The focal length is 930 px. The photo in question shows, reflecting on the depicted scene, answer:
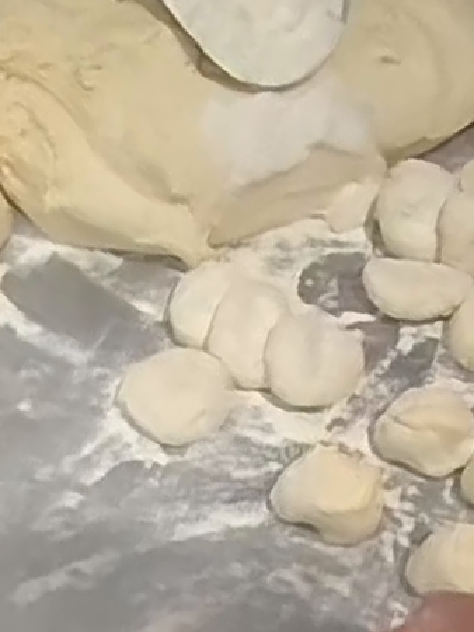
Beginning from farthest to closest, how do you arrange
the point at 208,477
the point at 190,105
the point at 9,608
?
the point at 190,105 → the point at 208,477 → the point at 9,608

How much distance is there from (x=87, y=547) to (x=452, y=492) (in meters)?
0.217

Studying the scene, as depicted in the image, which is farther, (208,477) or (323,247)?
(323,247)

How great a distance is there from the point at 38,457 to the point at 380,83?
1.143ft

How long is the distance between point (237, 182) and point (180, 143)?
4.7 cm

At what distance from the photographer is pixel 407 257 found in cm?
66.3

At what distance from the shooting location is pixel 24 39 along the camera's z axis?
642mm

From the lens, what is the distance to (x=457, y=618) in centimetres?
37.3

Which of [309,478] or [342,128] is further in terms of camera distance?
[342,128]

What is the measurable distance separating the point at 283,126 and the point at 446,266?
14.7 centimetres

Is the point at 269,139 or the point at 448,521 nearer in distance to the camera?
the point at 448,521

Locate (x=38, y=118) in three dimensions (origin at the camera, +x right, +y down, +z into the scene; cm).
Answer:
(-13.5, -13.5, 63.1)

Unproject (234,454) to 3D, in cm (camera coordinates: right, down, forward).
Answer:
(-0.1, 8.4, 56.7)

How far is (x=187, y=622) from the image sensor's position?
50.5cm

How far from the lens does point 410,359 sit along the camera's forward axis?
617 mm

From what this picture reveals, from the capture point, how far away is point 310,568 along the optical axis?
1.731 feet

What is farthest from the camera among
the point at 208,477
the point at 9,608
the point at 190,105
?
the point at 190,105

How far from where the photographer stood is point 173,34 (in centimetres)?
62.2

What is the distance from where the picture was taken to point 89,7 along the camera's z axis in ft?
2.240

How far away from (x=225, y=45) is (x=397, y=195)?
0.154 metres

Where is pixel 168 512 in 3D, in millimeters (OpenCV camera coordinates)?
(-39, 113, 539)

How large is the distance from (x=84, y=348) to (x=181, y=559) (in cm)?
15.5

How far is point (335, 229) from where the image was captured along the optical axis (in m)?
0.684
